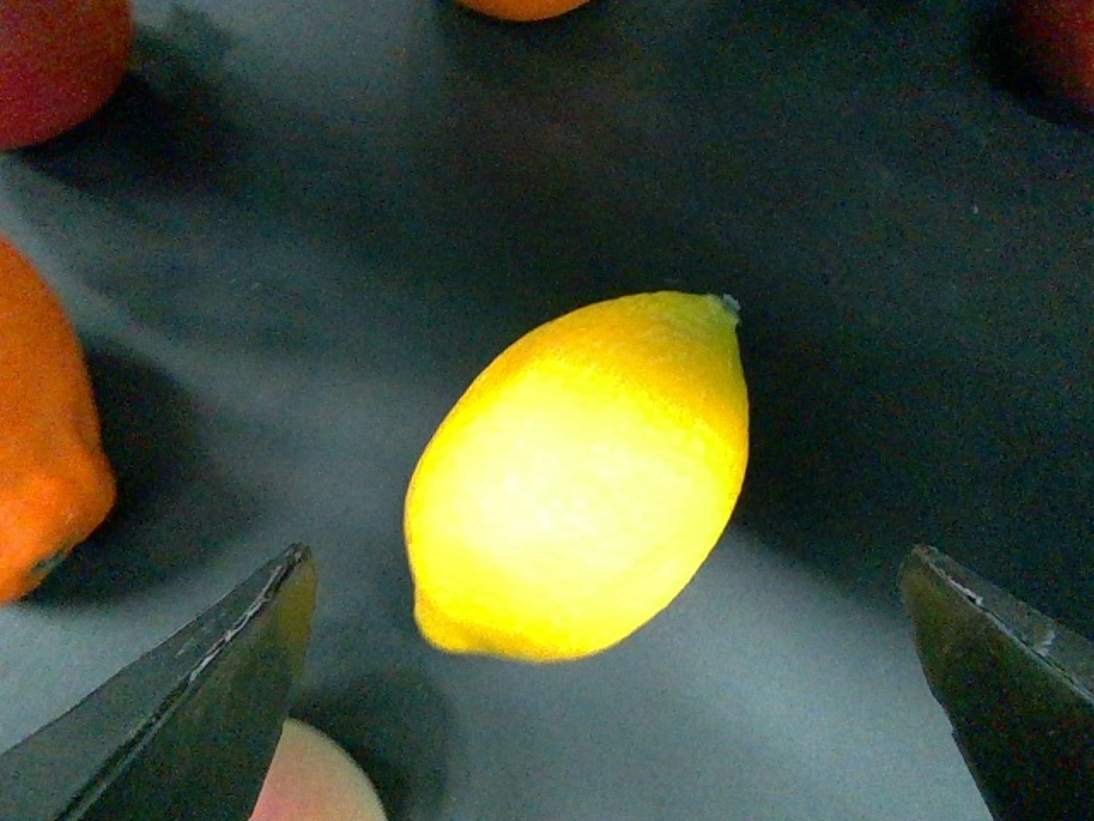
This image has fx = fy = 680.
[INFO] the lemon at <582, 479> breadth: 69 mm.
[INFO] range the dark shelf at <889, 206> to the lemon at <582, 479>: 166 mm.
[INFO] far object the lemon at <582, 479> vs the dark shelf at <889, 206>: The dark shelf.
